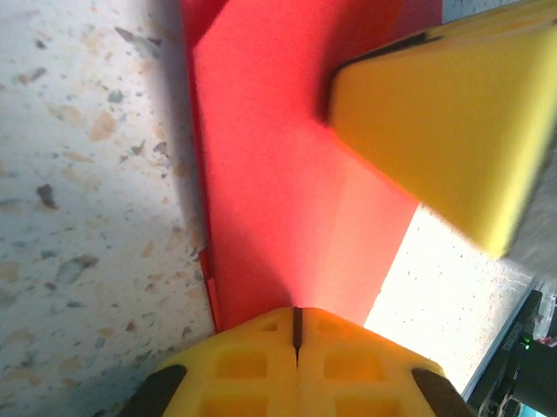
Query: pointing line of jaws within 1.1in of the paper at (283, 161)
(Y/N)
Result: N
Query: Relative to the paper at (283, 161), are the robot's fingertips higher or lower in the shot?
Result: lower
